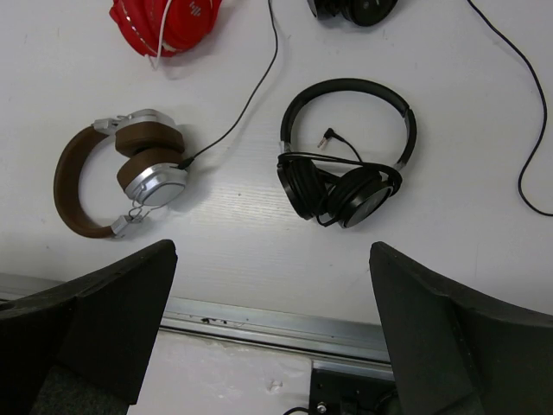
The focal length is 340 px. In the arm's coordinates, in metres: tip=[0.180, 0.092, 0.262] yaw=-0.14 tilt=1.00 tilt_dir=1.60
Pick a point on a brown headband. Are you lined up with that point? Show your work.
Brown headband: pixel (73, 157)
Spot straight below the gripper: (338, 244)
Gap right in the picture ≈ -0.360 m
Gap up in the picture ≈ 0.118 m
Picture right, in the arm's axes = (cos(yaw), sin(yaw)) = (cos(-0.14), sin(-0.14)) = (0.990, -0.140)
Picture up, in the arm's axes = (-sin(yaw), cos(yaw)) = (0.140, 0.990)
Move = gap right × picture right + gap up × picture up = -0.360 × (0.990, -0.140) + 0.118 × (0.140, 0.990) = (-0.340, 0.167) m
Target = tip + move = (0.180, 0.092) + (-0.340, 0.167) = (-0.160, 0.259) m
Length of the move = √((-0.340)² + 0.167²) = 0.379 m
Lined up (within 0.02 m)? 0.379 ≥ 0.02, so no
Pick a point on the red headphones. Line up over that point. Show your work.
Red headphones: pixel (191, 17)
Spot straight below the gripper: (338, 244)
Gap right in the picture ≈ -0.166 m
Gap up in the picture ≈ 0.273 m
Picture right, in the arm's axes = (cos(yaw), sin(yaw)) = (cos(-0.14), sin(-0.14)) = (0.990, -0.140)
Picture up, in the arm's axes = (-sin(yaw), cos(yaw)) = (0.140, 0.990)
Move = gap right × picture right + gap up × picture up = -0.166 × (0.990, -0.140) + 0.273 × (0.140, 0.990) = (-0.126, 0.294) m
Target = tip + move = (0.180, 0.092) + (-0.126, 0.294) = (0.054, 0.386) m
Length of the move = √((-0.126)² + 0.294²) = 0.320 m
Lined up to begin with (within 0.02 m)? 0.320 ≥ 0.02, so no
